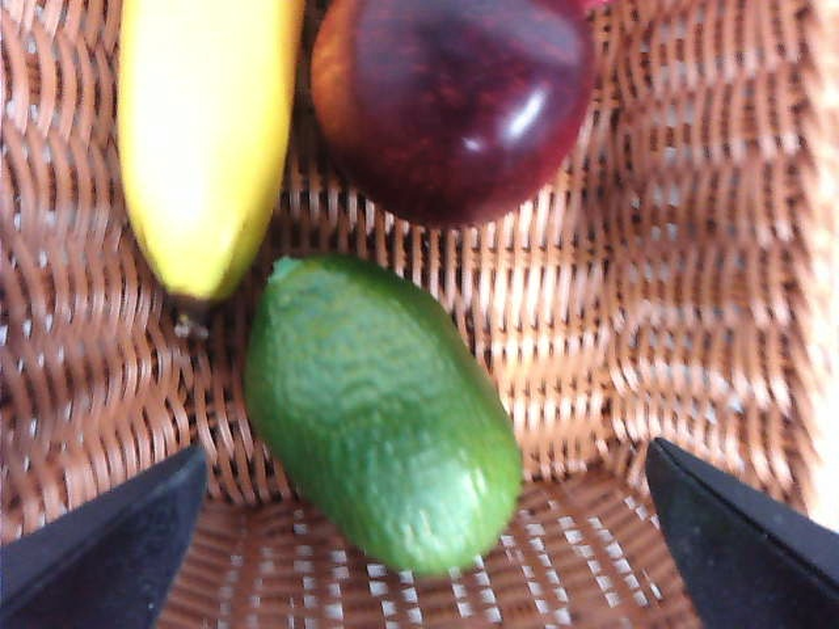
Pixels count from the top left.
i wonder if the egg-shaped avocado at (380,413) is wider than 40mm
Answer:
Yes.
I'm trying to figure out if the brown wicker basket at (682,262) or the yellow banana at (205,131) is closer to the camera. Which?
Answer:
The yellow banana.
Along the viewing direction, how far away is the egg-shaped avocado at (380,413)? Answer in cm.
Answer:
Approximately 12.9cm.
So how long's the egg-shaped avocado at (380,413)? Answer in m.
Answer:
Approximately 0.087m.
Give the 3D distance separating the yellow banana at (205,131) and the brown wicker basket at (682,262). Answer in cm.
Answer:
Approximately 12.8cm.
